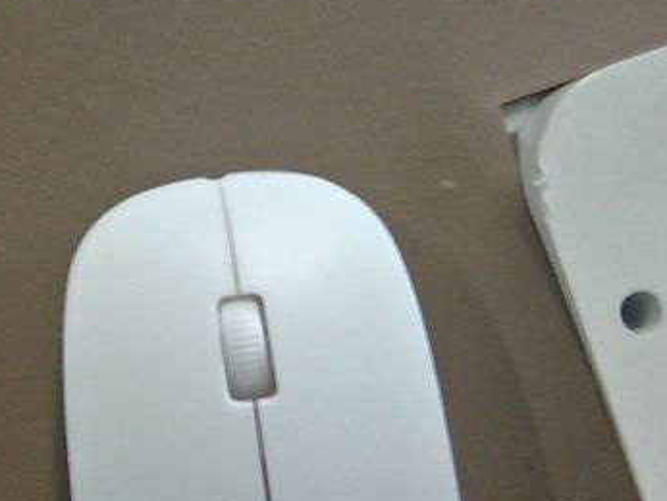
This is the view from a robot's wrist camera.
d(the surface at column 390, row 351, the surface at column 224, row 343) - 2.4cm.
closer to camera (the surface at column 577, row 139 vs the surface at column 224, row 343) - The surface at column 224, row 343.
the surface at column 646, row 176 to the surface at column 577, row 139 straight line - 1.3cm.
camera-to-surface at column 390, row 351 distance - 13.6cm.
